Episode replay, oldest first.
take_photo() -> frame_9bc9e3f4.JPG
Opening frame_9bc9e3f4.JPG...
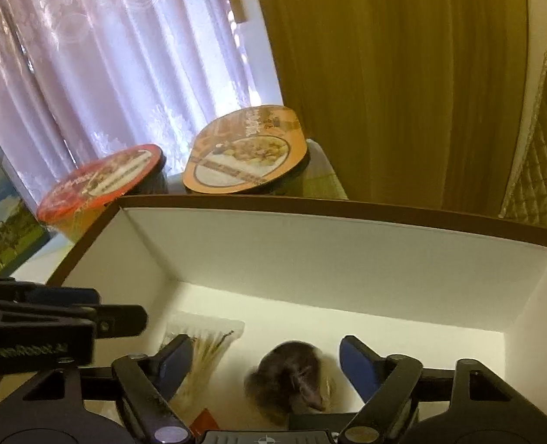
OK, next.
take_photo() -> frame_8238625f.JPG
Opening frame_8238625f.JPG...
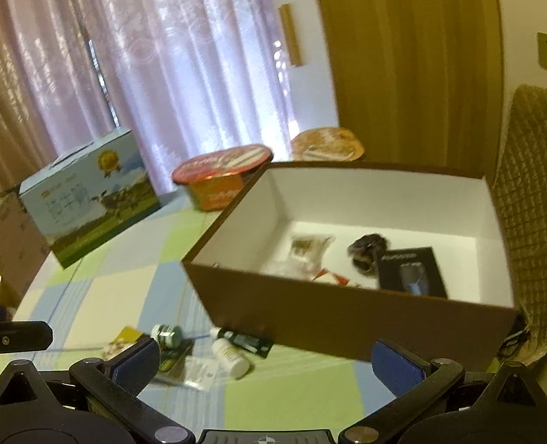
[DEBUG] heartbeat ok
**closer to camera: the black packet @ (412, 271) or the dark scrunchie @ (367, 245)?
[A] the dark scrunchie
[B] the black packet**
B

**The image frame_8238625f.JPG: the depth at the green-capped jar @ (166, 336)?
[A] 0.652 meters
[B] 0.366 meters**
B

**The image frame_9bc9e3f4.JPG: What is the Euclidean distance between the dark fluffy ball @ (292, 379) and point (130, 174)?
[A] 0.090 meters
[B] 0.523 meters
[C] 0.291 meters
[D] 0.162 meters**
C

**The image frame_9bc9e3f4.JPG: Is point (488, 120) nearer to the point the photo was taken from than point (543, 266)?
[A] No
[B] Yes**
A

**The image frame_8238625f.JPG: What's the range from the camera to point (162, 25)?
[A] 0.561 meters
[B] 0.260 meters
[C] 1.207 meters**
C

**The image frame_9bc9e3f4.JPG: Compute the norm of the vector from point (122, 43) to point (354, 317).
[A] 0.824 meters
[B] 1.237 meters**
B

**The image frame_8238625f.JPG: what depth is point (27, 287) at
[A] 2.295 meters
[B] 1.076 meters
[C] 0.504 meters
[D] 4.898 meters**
B

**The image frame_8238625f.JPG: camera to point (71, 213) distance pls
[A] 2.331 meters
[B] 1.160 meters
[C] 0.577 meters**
C

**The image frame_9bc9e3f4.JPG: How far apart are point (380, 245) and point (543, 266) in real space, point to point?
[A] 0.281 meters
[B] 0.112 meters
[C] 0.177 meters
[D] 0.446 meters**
B

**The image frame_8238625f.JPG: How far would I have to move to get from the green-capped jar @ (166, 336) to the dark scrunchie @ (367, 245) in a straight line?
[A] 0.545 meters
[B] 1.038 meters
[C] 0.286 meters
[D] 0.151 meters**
C

